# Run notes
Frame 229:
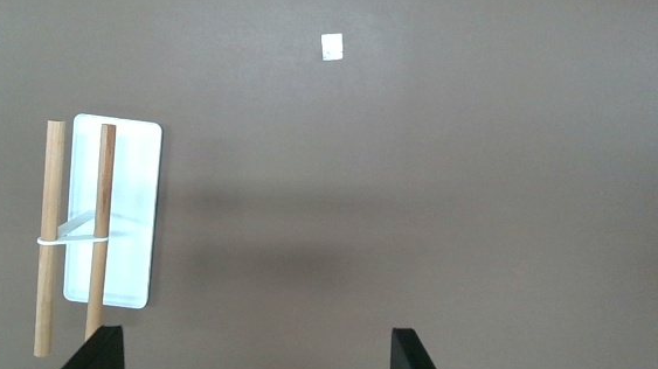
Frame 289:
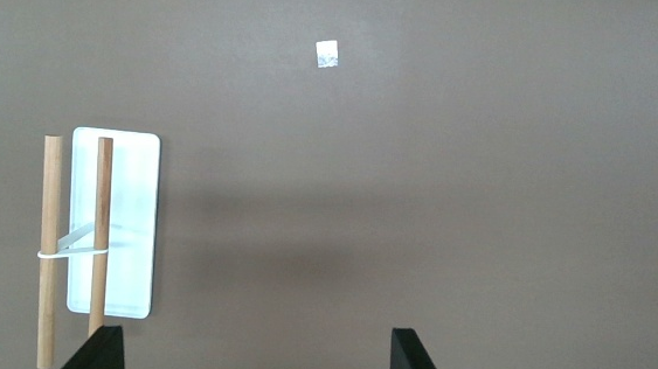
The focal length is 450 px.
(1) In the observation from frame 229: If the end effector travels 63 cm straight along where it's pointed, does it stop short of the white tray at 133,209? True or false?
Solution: False.
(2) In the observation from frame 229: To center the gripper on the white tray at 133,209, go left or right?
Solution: Left.
